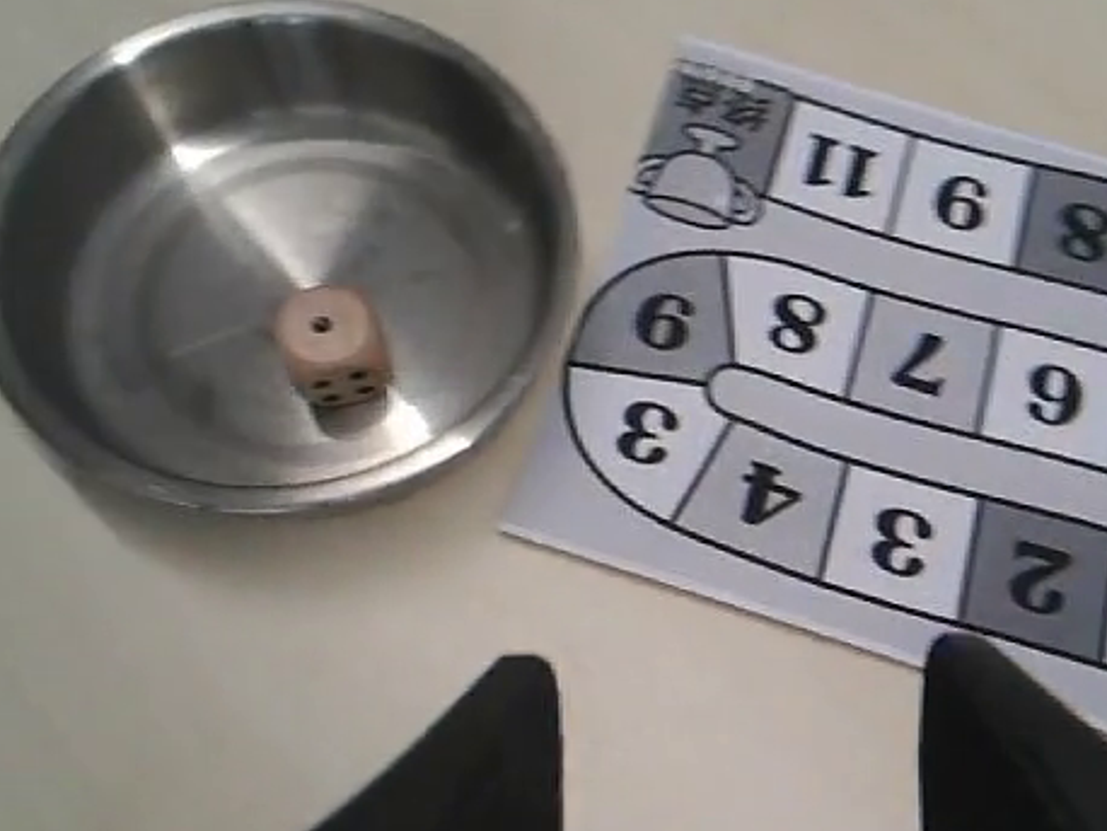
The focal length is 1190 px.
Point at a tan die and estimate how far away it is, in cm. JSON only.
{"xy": [325, 353], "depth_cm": 36.1}
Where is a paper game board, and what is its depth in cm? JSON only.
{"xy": [987, 385], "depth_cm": 41.3}
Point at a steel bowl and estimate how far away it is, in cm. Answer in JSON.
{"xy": [189, 216], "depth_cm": 40.7}
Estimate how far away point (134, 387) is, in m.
0.381
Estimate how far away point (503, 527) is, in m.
0.376
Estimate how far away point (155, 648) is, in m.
0.354
